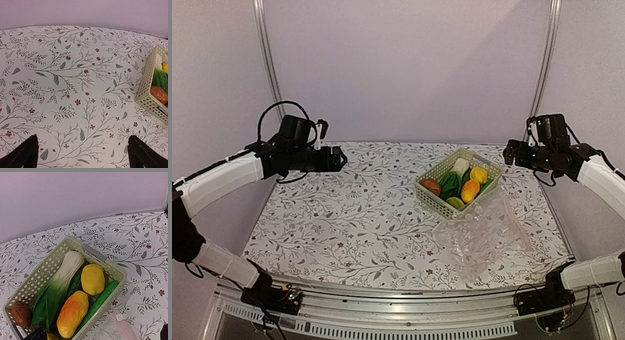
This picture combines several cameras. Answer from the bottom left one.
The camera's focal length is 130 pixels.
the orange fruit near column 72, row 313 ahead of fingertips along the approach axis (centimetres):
15
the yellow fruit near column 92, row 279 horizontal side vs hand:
left
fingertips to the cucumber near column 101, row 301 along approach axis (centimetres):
17
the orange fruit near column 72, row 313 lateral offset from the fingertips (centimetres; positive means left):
6
